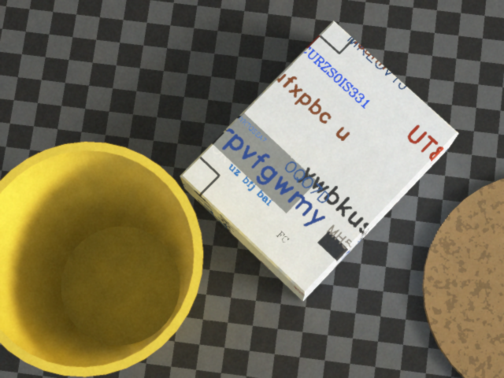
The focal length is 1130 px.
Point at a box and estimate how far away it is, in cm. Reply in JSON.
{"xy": [318, 159], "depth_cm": 44.3}
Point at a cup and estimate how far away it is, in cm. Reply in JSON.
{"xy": [94, 258], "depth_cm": 46.2}
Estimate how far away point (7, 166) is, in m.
0.474
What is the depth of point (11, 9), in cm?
48.7
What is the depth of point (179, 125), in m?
0.476
